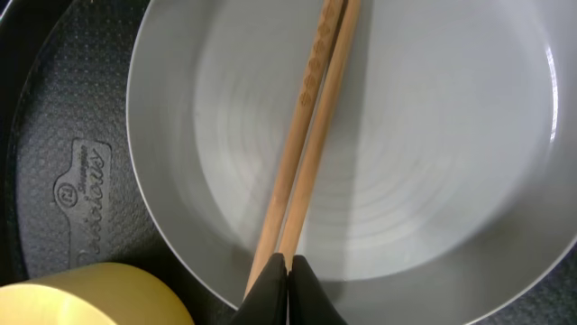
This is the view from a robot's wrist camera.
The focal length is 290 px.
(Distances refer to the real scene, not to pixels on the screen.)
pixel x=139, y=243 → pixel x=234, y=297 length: 7.0 cm.
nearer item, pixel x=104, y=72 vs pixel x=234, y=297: Pixel x=234, y=297.
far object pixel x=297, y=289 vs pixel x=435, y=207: Pixel x=435, y=207.
